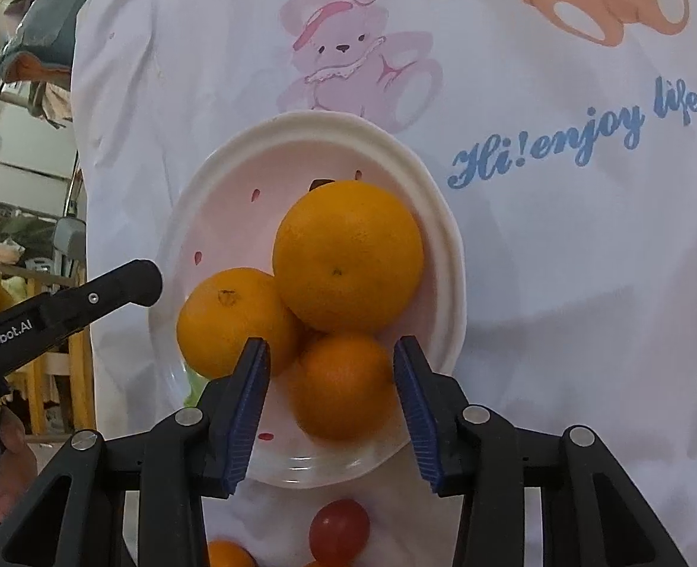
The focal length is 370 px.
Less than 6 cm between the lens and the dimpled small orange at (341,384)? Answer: no
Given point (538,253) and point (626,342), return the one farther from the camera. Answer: point (538,253)
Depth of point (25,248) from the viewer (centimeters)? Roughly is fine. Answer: 155 cm
